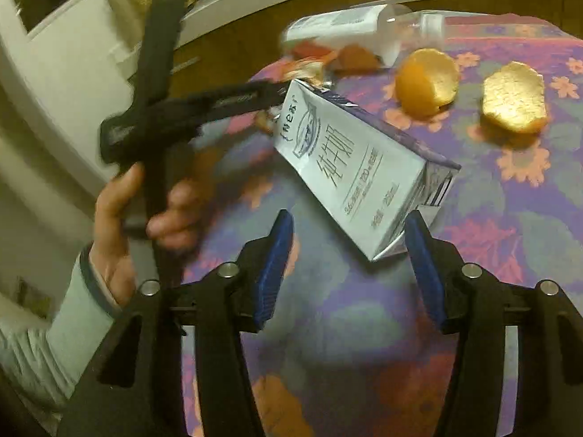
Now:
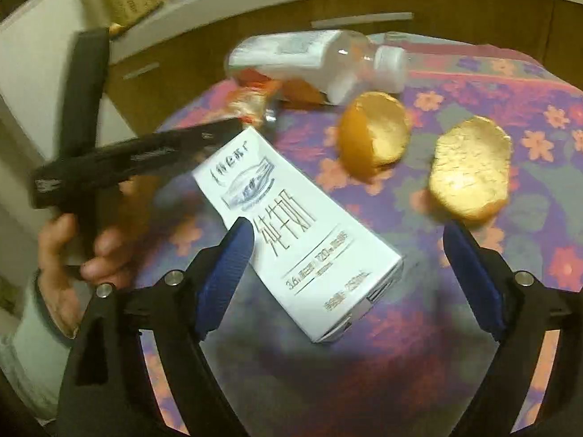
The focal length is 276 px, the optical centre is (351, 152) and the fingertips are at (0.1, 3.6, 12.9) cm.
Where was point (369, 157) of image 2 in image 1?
[431, 96]
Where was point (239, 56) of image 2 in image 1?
[295, 32]
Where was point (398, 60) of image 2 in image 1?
[440, 24]
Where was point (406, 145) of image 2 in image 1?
[456, 90]
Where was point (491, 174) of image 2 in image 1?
[530, 108]
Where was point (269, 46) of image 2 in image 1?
[323, 20]
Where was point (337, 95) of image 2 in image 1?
[389, 58]
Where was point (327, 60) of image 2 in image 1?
[379, 27]
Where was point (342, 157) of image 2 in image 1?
[402, 105]
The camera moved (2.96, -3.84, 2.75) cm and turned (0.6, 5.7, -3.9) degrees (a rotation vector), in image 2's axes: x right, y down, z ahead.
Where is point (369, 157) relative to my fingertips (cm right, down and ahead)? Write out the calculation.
Same point in image 1: (431, 96)
Lens distortion: small
Without the rotation = (431, 96) rotated by (-0.6, -5.7, 3.9) degrees = (405, 105)
Disparity in y = 105 - 157 = -52 px
Pixels from centre = 105 - 152 = -47 px
Depth = (focal length × move down - pixels from centre × move ahead) / disparity = (276 × (-3.84) - (-47) × 2.75) / (-52) = (-1059.84 - (-129.25)) / (-52) = -930.59 / (-52) = 17.9 cm
Right of the camera = (x - centre x) × depth / focal length = (369 - 351) × 17.9 / 276 = 1.2 cm
Down from the camera = (y - centre y) × depth / focal length = (157 - 152) × 17.9 / 276 = 0.3 cm
Offset = (right, down, depth) - fingertips = (1.2, 0.3, 17.9) - (0.1, 3.6, 12.9) = (1.1, -3.3, 5.0) cm
Between the fingers? no
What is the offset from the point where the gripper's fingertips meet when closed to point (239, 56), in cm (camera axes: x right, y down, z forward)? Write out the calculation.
Same point in image 1: (295, 32)
Lens distortion: too large to triangulate
Depth by eye ≈ 24.8 cm
Right of the camera ≈ -11.2 cm
Down from the camera ≈ -9.6 cm
Offset = (right, down, depth) - fingertips = (-11.2, -9.6, 24.8) - (0.1, 3.6, 12.9) = (-11.3, -13.2, 11.9) cm
Between the fingers? no
